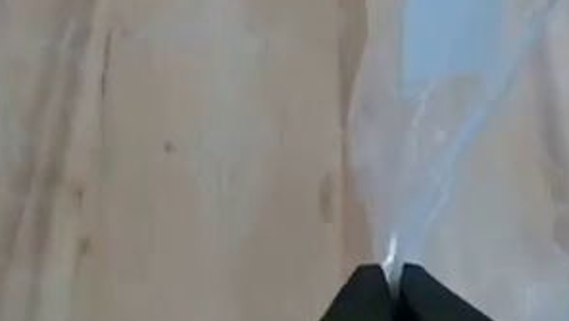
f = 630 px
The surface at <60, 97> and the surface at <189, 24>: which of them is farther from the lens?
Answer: surface at <189, 24>
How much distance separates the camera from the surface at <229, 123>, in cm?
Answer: 21.3
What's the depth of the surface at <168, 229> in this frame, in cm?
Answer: 19.0
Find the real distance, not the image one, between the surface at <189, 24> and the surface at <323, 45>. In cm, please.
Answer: 5.3
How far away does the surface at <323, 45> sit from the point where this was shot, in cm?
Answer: 24.4
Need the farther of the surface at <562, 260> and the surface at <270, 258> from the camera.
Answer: surface at <562, 260>
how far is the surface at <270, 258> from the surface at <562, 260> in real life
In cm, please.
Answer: 13.6
